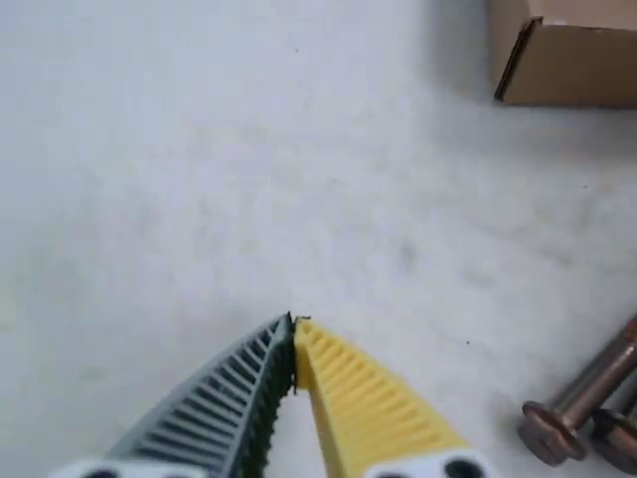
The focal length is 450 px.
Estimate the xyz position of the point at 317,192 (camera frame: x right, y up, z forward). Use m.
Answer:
(-0.001, 0.020, 0.194)

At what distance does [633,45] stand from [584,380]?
11.8cm

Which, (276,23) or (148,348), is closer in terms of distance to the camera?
(148,348)

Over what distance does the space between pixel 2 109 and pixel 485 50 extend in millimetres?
242

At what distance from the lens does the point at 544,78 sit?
0.18 m

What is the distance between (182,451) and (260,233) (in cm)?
11.7

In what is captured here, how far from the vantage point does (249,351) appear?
0.11 meters

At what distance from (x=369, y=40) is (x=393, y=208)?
0.09 metres

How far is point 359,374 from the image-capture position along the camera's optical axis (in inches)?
4.07

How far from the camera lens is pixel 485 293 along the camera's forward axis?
0.17m

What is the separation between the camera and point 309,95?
0.702ft

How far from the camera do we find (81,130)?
8.65 inches

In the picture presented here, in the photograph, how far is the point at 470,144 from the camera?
194mm

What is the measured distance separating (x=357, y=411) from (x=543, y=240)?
0.12 m

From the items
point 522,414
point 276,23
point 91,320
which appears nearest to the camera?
point 522,414

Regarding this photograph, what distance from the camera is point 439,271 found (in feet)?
0.57

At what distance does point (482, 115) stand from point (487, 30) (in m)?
0.05

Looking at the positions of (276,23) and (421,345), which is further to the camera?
(276,23)

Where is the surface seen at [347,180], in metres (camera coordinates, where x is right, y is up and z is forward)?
(0.012, 0.026, 0.194)

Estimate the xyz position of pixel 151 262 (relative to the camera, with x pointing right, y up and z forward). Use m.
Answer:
(-0.071, -0.009, 0.190)

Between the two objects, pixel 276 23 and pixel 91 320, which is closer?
pixel 91 320

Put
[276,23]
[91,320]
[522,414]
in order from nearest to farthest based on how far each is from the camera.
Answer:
[522,414], [91,320], [276,23]

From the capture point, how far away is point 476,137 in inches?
7.69
